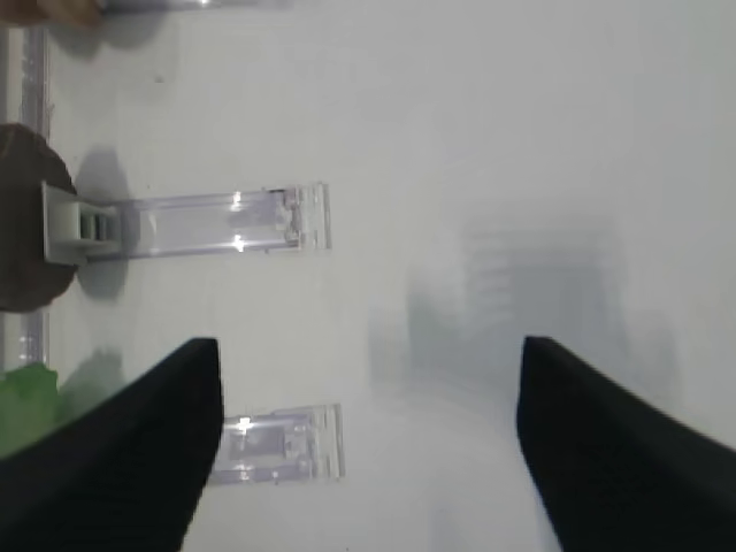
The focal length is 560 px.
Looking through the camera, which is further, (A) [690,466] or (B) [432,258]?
(B) [432,258]

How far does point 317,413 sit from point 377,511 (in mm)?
62

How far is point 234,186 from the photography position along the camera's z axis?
32.7 centimetres

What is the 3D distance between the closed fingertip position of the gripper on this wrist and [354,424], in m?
0.20

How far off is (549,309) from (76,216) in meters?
0.26

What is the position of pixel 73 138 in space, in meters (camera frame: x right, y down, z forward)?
(-0.175, -0.070, 0.332)

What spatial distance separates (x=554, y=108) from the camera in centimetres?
32.8

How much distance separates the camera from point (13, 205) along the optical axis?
0.858 ft

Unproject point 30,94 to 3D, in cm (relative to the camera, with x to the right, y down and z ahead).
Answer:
(-20.1, -9.7, 33.5)

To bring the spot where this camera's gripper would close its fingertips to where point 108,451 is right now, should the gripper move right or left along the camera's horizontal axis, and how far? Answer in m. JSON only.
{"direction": "left", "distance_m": 0.035}

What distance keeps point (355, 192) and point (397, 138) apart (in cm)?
4.0

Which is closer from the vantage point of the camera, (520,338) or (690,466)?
(690,466)

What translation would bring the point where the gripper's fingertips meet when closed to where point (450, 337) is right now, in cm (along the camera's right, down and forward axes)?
(4.5, 2.0, 19.5)

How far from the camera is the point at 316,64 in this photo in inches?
13.08

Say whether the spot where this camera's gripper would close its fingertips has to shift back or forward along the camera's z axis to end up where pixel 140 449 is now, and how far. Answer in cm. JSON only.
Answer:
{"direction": "back", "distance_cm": 3.9}

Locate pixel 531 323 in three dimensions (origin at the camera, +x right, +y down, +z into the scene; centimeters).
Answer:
(9.1, 3.7, 31.8)

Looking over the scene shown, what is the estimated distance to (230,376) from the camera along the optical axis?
31.8 centimetres

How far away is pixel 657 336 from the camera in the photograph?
316 mm

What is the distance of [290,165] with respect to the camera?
1.074 ft

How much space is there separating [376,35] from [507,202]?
0.412 feet

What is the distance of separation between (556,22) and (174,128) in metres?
0.23

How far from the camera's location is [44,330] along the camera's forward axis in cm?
32.3

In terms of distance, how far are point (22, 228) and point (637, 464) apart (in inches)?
11.07

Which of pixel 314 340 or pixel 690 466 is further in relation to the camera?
pixel 314 340

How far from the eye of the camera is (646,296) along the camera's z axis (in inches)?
12.53
